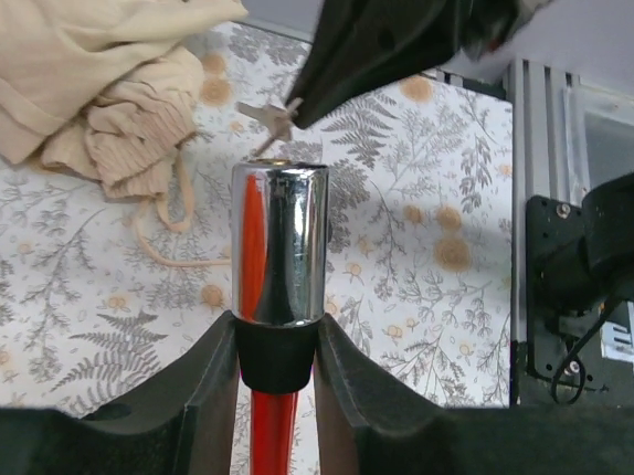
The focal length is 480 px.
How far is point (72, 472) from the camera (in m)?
0.04
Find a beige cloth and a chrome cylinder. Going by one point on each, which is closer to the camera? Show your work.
Beige cloth: pixel (37, 54), depth: about 38.5 cm
Chrome cylinder: pixel (277, 187), depth: about 10.8 cm
Compare the depths: 10.8 < 38.5
Closer: chrome cylinder
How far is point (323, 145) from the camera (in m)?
0.51
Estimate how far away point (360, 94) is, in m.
0.23
